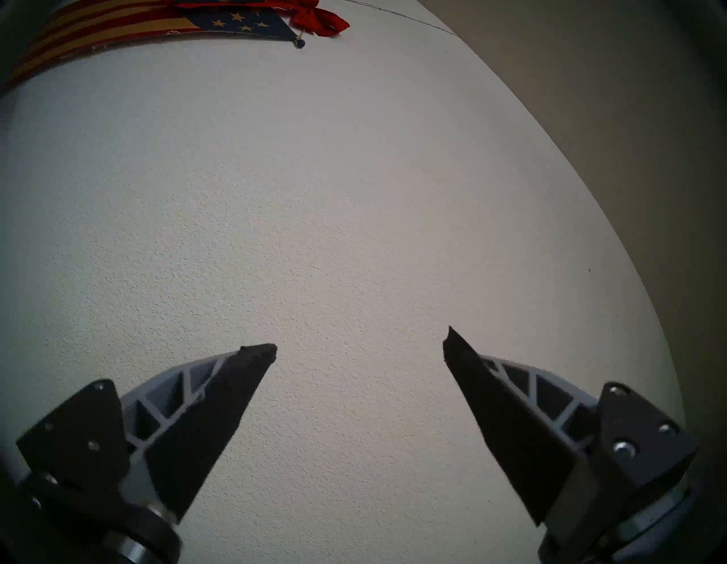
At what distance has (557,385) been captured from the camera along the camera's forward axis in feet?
0.233

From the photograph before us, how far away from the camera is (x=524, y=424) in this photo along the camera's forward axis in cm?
6.6

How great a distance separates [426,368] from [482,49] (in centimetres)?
185.3

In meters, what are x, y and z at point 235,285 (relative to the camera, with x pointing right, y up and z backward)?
(-0.147, -0.011, -0.322)

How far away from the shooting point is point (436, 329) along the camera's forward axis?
1.430 ft

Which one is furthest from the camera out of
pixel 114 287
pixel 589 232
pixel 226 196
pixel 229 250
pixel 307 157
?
pixel 589 232

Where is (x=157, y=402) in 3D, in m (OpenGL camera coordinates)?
(-0.054, -0.034, -0.066)

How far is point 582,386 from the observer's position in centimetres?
57.0

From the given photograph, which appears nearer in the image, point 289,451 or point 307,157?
point 289,451

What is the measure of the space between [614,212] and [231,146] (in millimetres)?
1803

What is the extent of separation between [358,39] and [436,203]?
25.15 inches

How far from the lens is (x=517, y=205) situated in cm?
75.9

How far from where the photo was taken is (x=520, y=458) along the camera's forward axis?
0.215ft

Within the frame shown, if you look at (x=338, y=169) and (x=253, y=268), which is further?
(x=338, y=169)

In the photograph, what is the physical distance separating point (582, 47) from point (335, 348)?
183.6cm

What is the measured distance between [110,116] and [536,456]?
563mm

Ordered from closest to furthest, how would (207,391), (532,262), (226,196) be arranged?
(207,391) → (226,196) → (532,262)

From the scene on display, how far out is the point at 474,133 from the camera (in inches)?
32.79

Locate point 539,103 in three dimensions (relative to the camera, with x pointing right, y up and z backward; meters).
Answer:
(0.984, 0.946, -1.318)

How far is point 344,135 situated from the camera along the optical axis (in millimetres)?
528

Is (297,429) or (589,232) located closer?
(297,429)

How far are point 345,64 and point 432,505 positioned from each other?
91.8cm

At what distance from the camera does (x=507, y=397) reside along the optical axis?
0.240 feet
